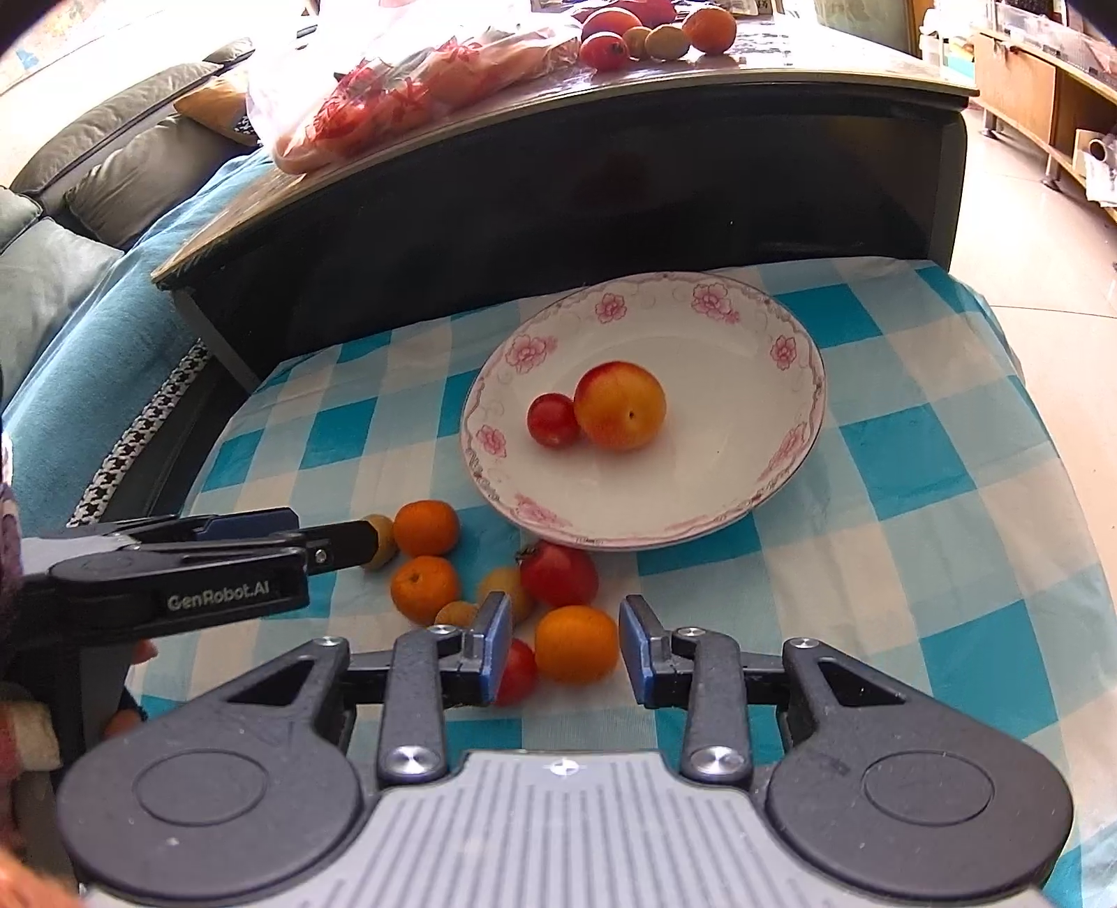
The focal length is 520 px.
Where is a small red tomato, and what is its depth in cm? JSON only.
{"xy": [552, 418], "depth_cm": 25.9}
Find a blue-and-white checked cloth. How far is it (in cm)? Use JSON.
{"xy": [907, 447], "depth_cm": 21.1}
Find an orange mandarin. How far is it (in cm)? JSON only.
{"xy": [577, 644], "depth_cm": 19.0}
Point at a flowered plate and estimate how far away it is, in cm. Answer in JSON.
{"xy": [802, 390], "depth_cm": 22.1}
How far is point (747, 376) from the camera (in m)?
0.26
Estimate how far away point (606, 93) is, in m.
0.22
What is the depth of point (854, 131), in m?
0.22
